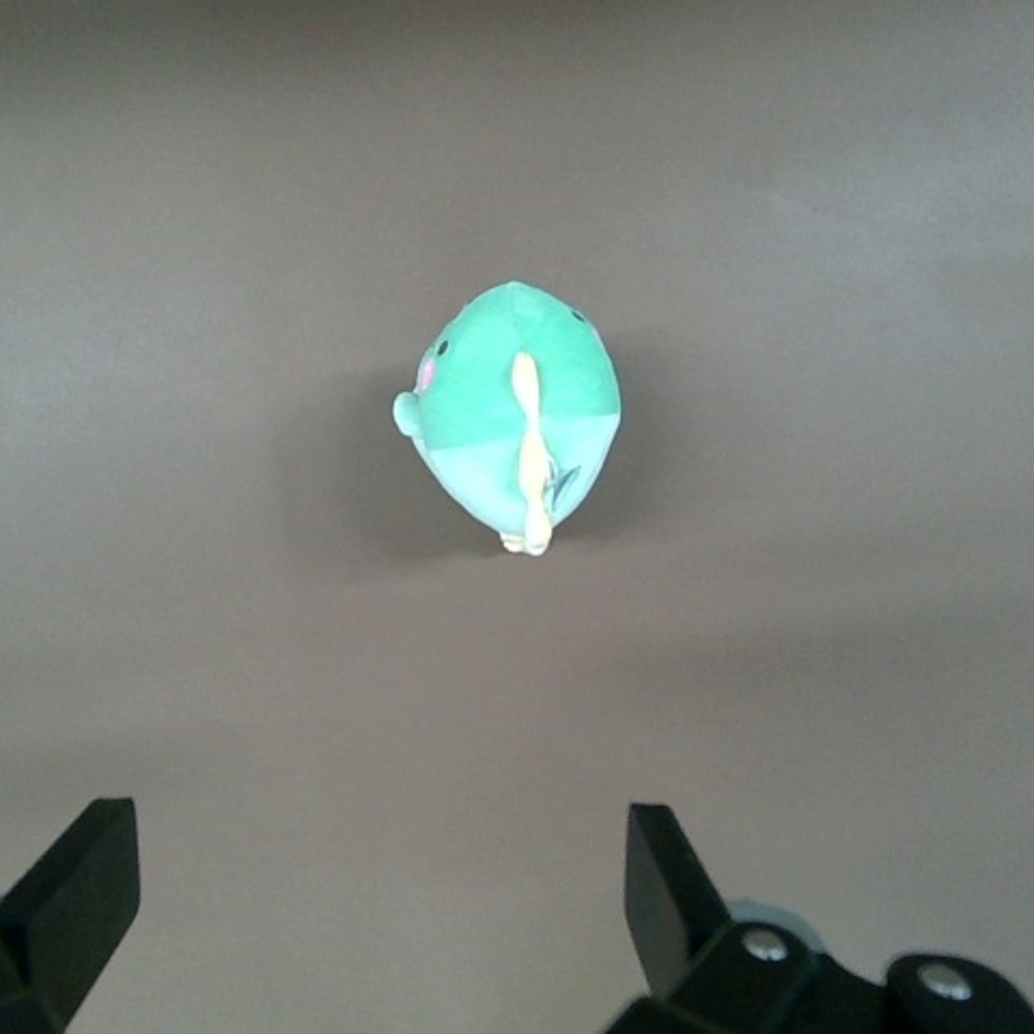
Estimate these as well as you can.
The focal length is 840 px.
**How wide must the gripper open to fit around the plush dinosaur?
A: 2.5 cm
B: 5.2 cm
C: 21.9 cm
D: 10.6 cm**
D

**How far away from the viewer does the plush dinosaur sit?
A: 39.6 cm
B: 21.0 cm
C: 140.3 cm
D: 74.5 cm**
A

